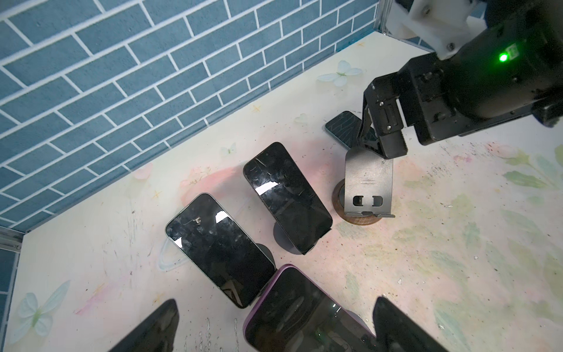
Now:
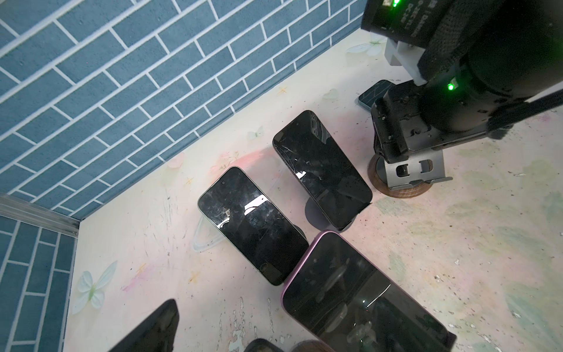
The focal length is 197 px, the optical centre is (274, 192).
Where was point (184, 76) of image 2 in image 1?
[155, 87]
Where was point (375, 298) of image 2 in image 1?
[327, 326]
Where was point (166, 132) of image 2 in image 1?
[133, 141]
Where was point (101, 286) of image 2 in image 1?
[48, 310]
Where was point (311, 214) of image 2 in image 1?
[278, 235]
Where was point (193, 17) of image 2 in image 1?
[167, 32]
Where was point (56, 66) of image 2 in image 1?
[4, 66]
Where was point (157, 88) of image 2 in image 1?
[125, 97]
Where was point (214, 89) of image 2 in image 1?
[187, 102]
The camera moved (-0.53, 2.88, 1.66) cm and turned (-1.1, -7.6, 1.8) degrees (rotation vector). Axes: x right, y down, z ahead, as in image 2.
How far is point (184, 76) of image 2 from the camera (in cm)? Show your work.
Match in image 1: (155, 87)
Lens distortion: small, but non-square pixels can throw off triangulation
Depth ≈ 47.4 cm
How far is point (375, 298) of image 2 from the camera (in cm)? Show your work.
Match in image 1: (327, 326)
Lens distortion: small, but non-square pixels can throw off triangulation
Depth ≈ 16.2 cm
